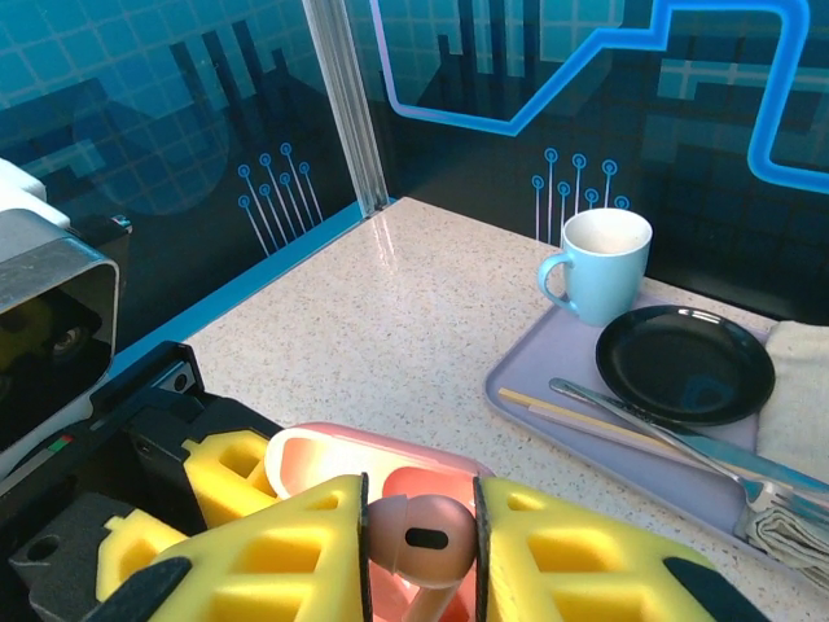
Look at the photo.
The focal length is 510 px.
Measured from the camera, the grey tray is 52.9 centimeters away.
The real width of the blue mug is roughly 8.8 centimeters.
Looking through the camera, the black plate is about 47.4 centimeters away.
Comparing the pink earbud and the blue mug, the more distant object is the blue mug.
